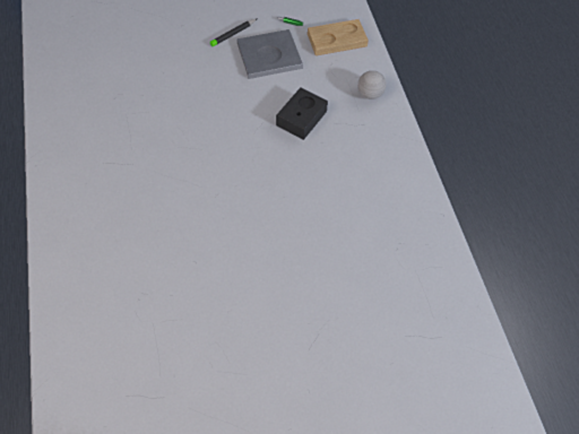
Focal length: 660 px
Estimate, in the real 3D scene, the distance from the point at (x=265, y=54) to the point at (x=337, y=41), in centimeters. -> 11.7 centimetres
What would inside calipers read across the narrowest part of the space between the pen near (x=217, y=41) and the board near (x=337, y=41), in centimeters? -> 8.6 centimetres
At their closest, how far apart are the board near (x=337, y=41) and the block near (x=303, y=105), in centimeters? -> 9.2 centimetres
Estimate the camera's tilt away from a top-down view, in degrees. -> 31°
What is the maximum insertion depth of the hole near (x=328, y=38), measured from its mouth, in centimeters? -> 0.5 centimetres
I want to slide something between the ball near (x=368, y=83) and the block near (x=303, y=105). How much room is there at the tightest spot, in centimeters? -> 5.4 centimetres
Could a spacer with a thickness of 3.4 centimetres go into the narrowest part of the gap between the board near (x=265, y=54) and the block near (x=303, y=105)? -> Yes
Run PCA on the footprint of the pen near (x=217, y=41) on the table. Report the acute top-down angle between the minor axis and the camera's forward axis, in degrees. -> 40°
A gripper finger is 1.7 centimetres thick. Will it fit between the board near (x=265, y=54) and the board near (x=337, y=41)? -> Yes
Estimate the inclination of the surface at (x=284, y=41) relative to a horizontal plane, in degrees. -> 0°
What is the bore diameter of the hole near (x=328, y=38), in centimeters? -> 2.5 centimetres
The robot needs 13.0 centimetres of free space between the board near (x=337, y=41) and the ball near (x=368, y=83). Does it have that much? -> No
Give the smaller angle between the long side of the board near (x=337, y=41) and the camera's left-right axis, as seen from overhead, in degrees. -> 15°
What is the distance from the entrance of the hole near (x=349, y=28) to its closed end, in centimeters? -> 0.4 centimetres
